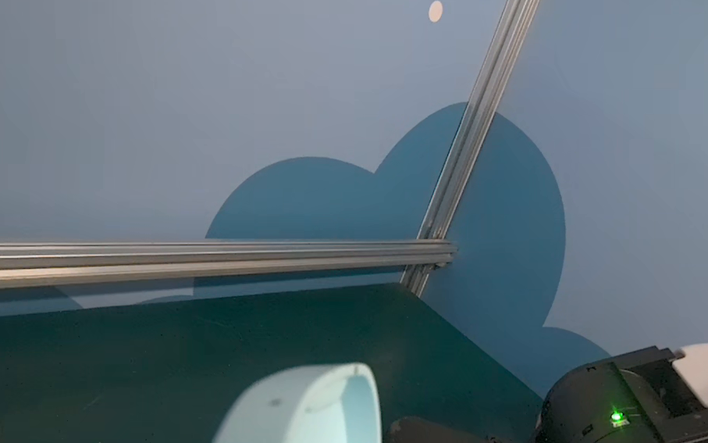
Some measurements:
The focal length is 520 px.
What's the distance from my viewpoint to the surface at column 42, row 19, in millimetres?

520 mm

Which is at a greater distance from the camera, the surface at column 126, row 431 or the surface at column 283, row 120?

the surface at column 283, row 120

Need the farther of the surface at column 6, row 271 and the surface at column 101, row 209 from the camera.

the surface at column 101, row 209

